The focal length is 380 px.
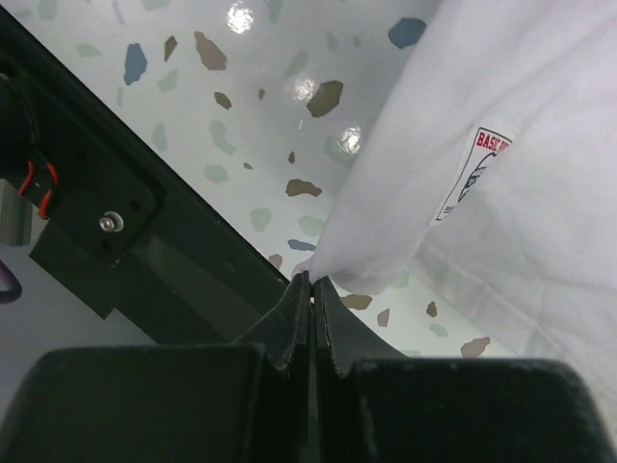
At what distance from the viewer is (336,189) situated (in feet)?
0.655

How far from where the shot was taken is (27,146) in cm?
20.5

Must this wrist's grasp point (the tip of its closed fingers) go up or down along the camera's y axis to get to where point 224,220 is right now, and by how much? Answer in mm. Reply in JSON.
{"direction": "up", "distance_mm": 28}

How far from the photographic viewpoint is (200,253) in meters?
0.232

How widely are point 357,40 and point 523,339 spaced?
0.591ft

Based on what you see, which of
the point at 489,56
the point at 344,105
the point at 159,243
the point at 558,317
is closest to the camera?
the point at 489,56

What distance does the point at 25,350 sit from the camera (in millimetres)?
309

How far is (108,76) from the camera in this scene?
20.1cm

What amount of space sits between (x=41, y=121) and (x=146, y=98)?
0.060m

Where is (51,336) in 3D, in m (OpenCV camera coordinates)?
(-0.208, 0.078, 0.295)

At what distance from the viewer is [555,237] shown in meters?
0.185

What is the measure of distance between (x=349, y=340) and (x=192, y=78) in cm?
16.7

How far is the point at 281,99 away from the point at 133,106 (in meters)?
0.085

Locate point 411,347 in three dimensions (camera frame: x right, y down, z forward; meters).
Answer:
(0.058, 0.067, 0.230)

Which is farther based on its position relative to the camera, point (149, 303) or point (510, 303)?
point (149, 303)

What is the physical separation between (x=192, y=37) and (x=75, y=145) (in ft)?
0.300

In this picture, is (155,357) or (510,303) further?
(510,303)

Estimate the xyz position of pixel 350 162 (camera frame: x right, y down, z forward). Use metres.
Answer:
(0.017, -0.038, 0.192)

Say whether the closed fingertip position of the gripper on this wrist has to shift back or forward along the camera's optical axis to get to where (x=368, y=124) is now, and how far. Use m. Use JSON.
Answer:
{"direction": "forward", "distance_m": 0.033}

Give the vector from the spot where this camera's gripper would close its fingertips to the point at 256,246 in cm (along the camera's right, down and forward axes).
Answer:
(-3.4, -1.3, 7.5)

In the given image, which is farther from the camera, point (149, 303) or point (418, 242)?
point (149, 303)

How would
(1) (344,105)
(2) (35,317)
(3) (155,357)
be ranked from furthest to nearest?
(2) (35,317) > (1) (344,105) > (3) (155,357)

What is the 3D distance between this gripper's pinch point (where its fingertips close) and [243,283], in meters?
0.095

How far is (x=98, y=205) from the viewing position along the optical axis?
22.5 cm

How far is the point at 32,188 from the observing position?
22.7 cm

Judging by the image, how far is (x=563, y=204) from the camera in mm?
178
